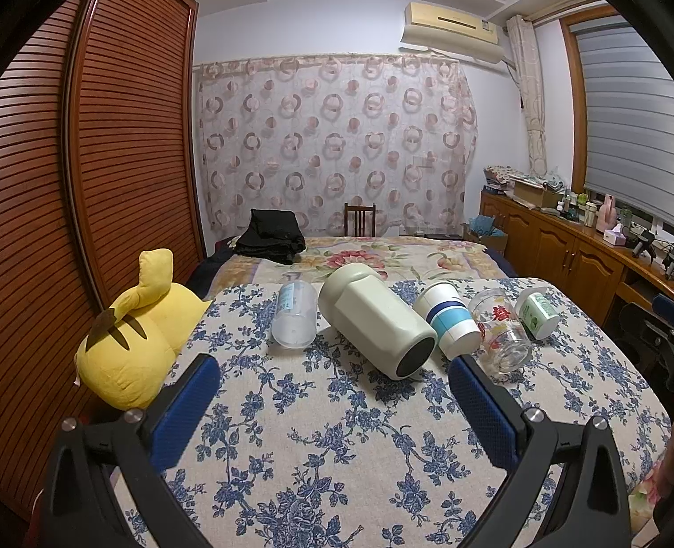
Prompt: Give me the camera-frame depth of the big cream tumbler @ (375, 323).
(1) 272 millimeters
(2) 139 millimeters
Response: 1

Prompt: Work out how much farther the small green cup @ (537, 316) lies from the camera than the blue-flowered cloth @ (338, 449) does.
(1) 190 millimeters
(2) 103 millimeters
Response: 2

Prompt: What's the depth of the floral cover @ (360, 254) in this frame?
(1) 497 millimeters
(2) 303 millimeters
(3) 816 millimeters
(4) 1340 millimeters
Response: 4

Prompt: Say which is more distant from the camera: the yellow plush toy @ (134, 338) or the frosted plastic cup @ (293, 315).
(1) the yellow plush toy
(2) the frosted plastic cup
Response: 1

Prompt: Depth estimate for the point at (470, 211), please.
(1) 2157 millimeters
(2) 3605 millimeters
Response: 1

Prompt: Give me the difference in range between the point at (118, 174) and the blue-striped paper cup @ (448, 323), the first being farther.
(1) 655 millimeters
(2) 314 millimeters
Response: 2

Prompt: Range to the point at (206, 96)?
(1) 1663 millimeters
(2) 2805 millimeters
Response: 1

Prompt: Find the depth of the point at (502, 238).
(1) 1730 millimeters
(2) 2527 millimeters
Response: 1

